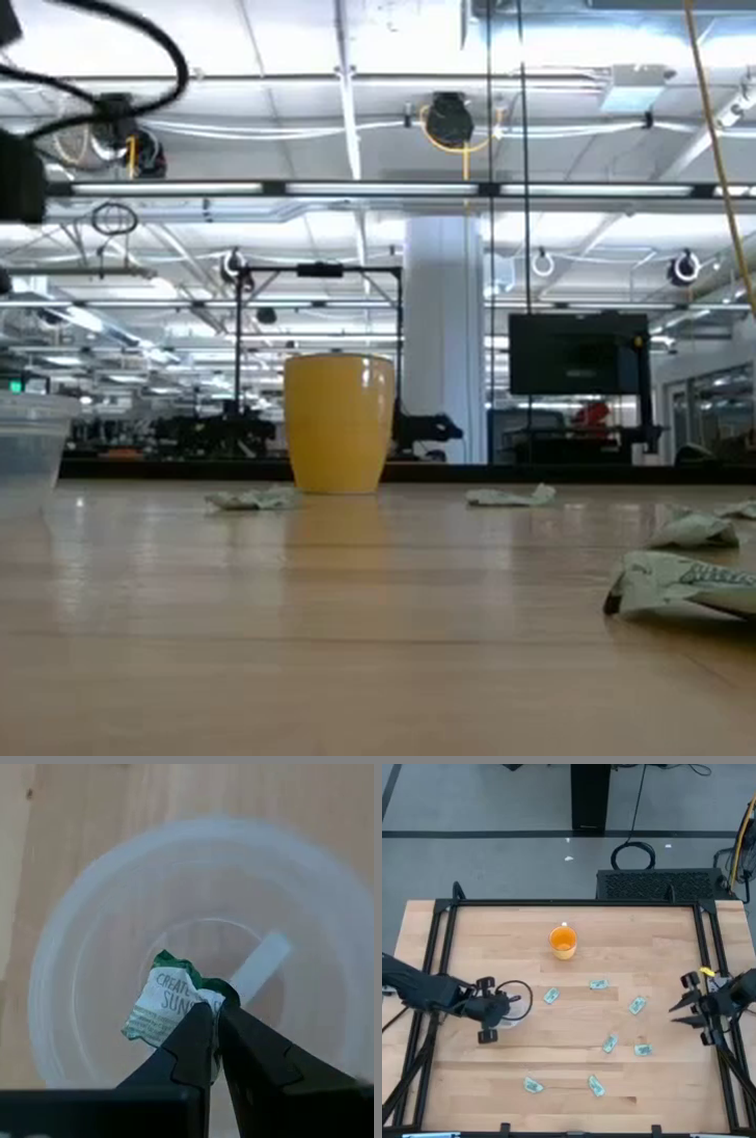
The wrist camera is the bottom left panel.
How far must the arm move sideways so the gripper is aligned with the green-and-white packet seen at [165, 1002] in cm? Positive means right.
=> -1.5
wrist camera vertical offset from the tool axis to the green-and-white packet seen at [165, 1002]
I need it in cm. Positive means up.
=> 0.2
